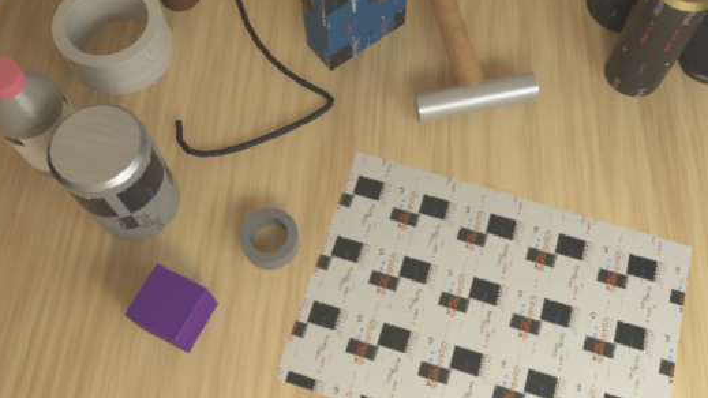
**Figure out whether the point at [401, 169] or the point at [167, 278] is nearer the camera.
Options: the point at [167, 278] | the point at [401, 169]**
the point at [167, 278]

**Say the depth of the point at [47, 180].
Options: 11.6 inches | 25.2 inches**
25.2 inches

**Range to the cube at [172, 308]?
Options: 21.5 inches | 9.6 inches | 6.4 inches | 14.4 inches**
21.5 inches

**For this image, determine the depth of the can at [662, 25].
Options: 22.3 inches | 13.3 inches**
22.3 inches

